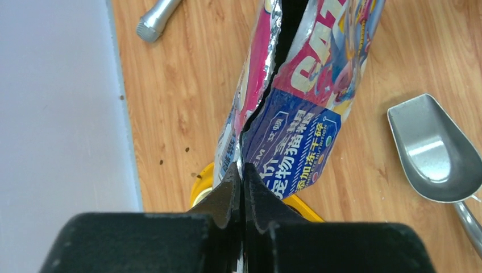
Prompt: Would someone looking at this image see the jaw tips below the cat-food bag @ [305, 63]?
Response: Yes.

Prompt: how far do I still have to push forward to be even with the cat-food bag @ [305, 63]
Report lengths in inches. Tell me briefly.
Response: About 1.9 in along the axis.

